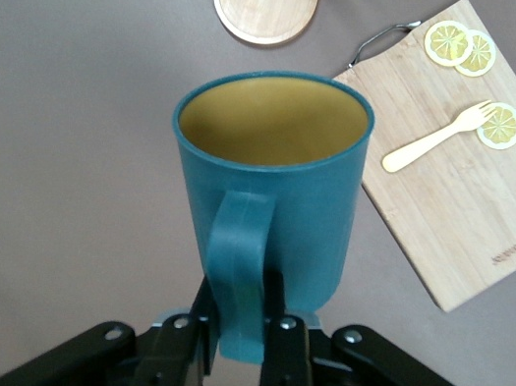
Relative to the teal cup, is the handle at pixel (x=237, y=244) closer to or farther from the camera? Closer.
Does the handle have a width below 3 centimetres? Yes.
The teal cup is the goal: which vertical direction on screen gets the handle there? Up.
